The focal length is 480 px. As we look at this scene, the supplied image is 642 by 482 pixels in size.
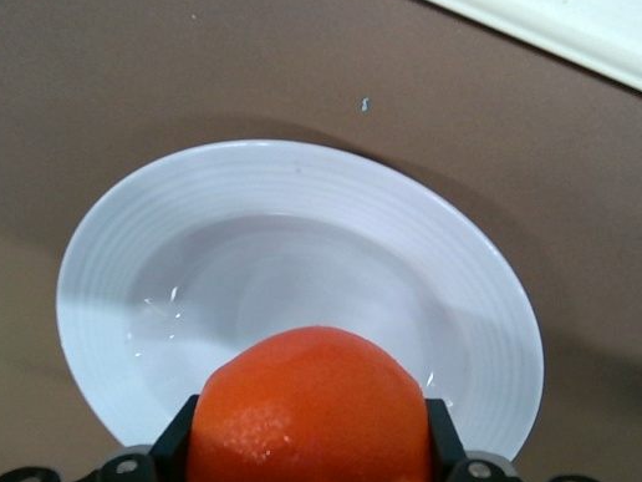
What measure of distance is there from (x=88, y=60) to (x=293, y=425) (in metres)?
0.172

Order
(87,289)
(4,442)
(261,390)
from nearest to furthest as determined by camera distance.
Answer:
(261,390), (87,289), (4,442)

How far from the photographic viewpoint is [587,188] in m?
0.186

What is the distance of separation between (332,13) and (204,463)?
15.4 cm

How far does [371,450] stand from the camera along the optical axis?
11.6 cm

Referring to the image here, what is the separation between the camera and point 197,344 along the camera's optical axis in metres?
0.246

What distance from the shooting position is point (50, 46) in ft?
0.671

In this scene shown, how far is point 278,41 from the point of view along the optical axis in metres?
0.186

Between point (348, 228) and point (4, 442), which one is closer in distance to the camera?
point (348, 228)

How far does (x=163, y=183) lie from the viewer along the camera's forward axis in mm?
190

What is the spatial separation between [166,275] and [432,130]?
0.133 meters

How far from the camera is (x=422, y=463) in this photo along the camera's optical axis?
0.403ft

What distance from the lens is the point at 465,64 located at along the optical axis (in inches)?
6.91

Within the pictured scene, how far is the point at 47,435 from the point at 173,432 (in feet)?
0.802

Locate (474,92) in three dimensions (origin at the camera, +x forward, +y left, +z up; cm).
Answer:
(17.9, -5.8, 5.6)

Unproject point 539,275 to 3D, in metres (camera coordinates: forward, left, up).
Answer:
(0.206, -0.096, -0.015)

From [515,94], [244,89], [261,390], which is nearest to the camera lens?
[261,390]

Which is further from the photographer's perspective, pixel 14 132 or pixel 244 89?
pixel 14 132

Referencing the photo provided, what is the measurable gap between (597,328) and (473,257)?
81 mm

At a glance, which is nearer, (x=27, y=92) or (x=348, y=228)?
(x=348, y=228)

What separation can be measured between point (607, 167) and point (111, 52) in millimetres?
203

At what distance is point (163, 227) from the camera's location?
20.3 centimetres

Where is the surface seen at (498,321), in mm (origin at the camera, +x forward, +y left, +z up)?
(191, -72, -33)
